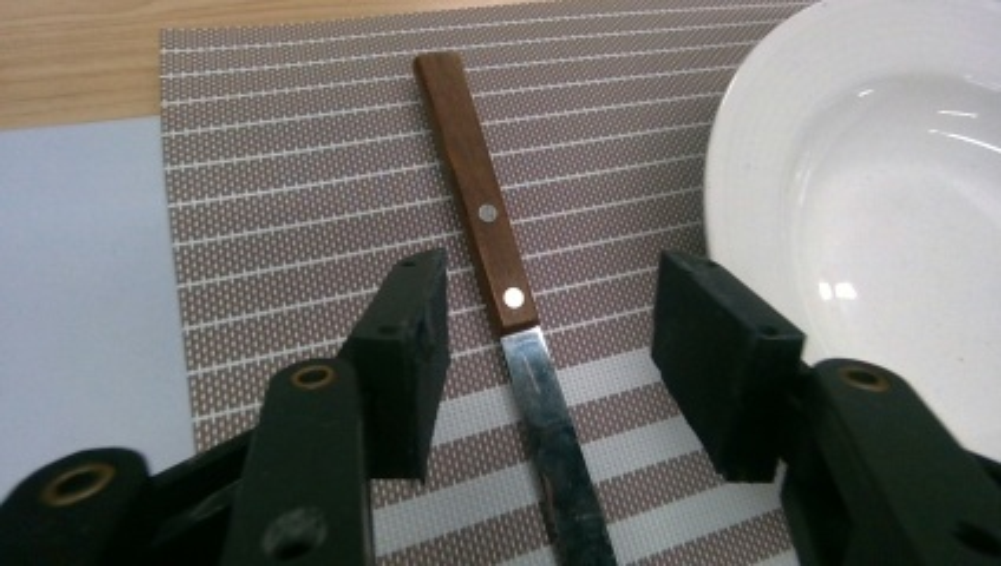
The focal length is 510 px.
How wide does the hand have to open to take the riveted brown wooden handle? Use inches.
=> approx. 0.5 inches
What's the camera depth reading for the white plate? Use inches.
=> approx. 7.4 inches
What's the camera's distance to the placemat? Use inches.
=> approx. 6.5 inches
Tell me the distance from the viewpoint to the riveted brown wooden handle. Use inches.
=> approx. 6.9 inches
